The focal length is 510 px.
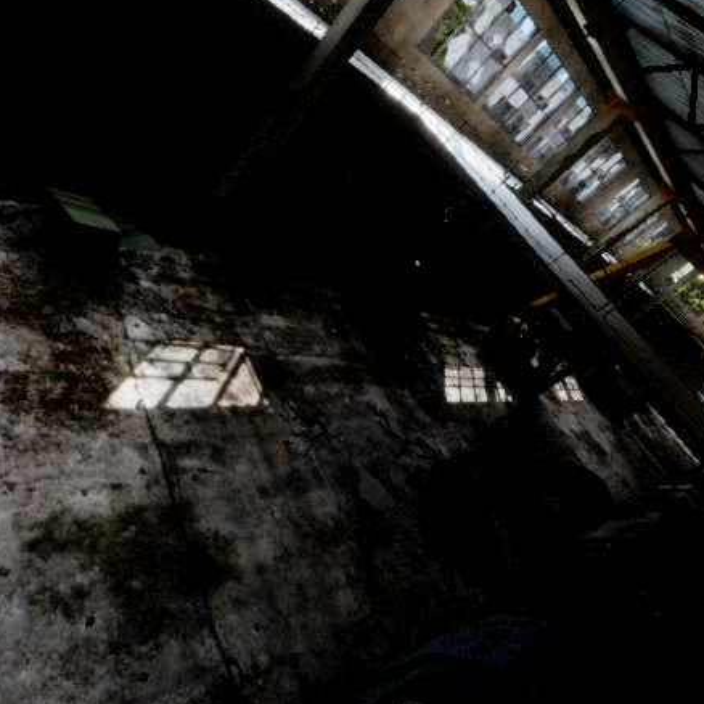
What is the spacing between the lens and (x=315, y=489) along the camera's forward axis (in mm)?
8068

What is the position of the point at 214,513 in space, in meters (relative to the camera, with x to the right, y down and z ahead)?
(-1.77, 2.06, 6.47)

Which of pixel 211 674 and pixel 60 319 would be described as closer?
pixel 211 674

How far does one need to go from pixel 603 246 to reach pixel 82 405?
24.2m

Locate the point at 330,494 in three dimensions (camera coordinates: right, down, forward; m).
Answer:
(-0.38, 2.25, 8.24)

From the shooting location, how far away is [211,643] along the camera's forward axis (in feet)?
17.9

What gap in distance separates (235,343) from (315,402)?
6.05ft

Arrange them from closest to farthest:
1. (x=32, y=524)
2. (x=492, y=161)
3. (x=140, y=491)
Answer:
(x=32, y=524), (x=140, y=491), (x=492, y=161)

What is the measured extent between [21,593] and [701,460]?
9958mm

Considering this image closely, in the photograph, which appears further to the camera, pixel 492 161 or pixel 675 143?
pixel 675 143

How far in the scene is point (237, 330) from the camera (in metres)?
9.18

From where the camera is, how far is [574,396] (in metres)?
22.6

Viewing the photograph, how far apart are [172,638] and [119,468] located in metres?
1.94

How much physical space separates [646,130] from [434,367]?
35.9 feet

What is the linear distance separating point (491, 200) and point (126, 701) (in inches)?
425

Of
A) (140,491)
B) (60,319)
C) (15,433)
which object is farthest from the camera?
(60,319)

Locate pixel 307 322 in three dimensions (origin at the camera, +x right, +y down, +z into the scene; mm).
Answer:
(-999, -650, 11122)

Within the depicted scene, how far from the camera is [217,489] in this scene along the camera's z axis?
6.74m

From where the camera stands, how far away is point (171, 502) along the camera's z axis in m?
6.13

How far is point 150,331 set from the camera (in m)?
7.62

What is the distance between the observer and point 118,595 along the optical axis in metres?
5.07

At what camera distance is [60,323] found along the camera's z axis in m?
6.53

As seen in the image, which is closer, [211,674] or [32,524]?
[32,524]
